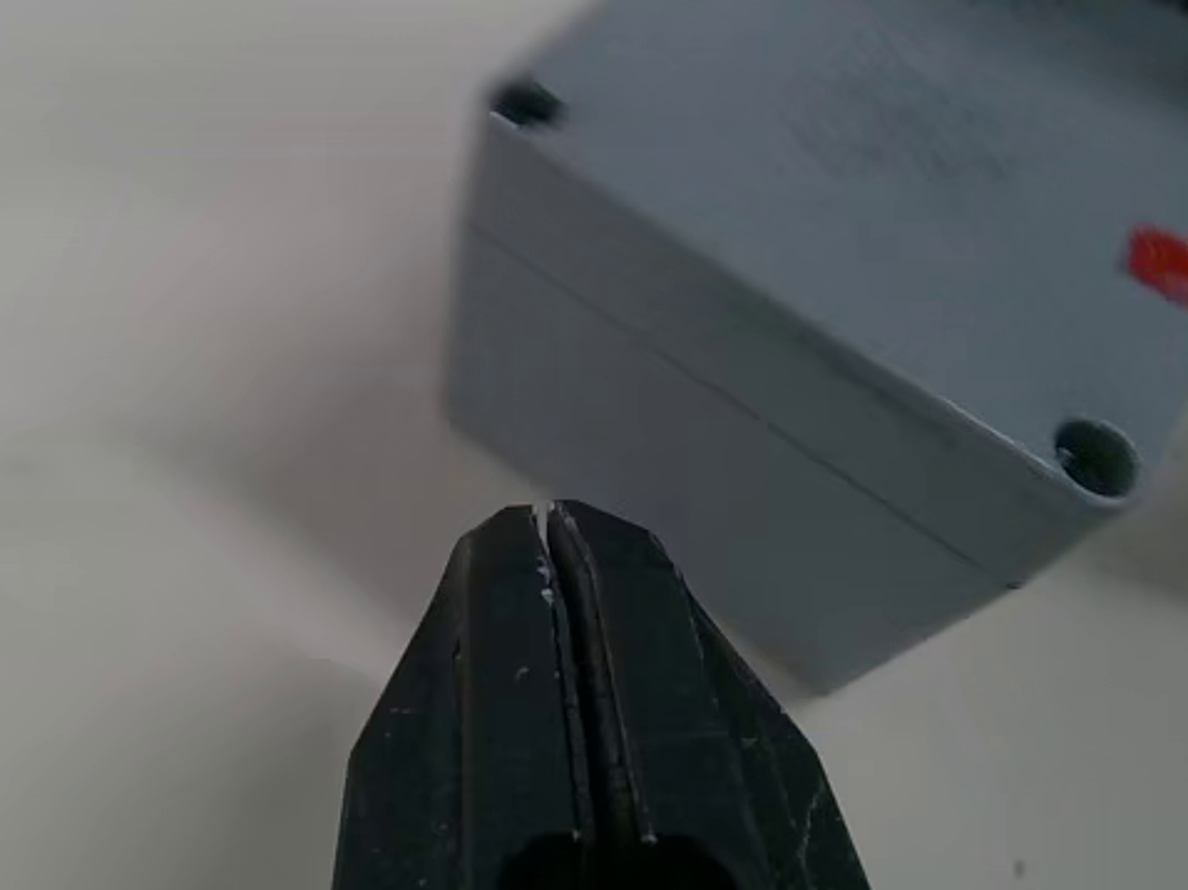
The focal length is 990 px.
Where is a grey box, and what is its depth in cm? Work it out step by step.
Position in the image: (806, 309)
Endpoints: (570, 30), (1153, 463)
Apparent size = √((1153 - 570)² + (463 - 30)²) = 726 px
True size ≈ 7.1 cm
Distance from the camera = focal length × true size / apparent size = 990 × 7.1 / 726 = 9.7 cm
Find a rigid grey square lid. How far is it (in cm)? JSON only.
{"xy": [910, 123], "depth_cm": 10.6}
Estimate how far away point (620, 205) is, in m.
0.095
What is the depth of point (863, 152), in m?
0.102
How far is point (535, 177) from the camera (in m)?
0.100
